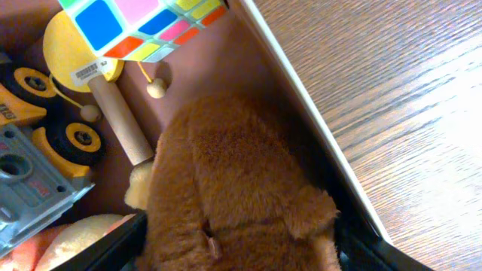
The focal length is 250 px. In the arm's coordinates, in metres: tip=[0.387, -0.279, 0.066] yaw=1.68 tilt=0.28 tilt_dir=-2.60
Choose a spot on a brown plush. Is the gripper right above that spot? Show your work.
Brown plush: at (242, 217)
Where the gripper would land: (239, 222)
Error right in the image ≈ 0.003 m
Error up in the image ≈ 0.012 m
Image right, in the arm's axes = (cos(yaw), sin(yaw)) = (cos(1.68), sin(1.68)) = (-0.109, 0.994)
Image up, in the arm's axes = (-sin(yaw), cos(yaw)) = (-0.994, -0.109)
Move = error right × image right + error up × image up = 0.003 × (-0.109, 0.994) + 0.012 × (-0.994, -0.109) = (-0.012, 0.002) m
Goal = tip + move = (0.387, -0.279) + (-0.012, 0.002) = (0.375, -0.277) m
Length of the move = √((-0.012)² + 0.002²) = 0.012 m
Lined up (within 0.02 m)? 0.012 < 0.02, so yes
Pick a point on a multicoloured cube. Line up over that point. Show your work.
Multicoloured cube: at (134, 30)
Where the gripper would land: (239, 222)
Error right in the image ≈ -0.045 m
Error up in the image ≈ 0.073 m
Image right, in the arm's axes = (cos(yaw), sin(yaw)) = (cos(1.68), sin(1.68)) = (-0.109, 0.994)
Image up, in the arm's axes = (-sin(yaw), cos(yaw)) = (-0.994, -0.109)
Move = error right × image right + error up × image up = -0.045 × (-0.109, 0.994) + 0.073 × (-0.994, -0.109) = (-0.068, -0.053) m
Goal = tip + move = (0.387, -0.279) + (-0.068, -0.053) = (0.319, -0.332) m
Length of the move = √((-0.068)² + (-0.053)²) = 0.086 m
Lined up already (within 0.02 m)? 0.086 ≥ 0.02, so no
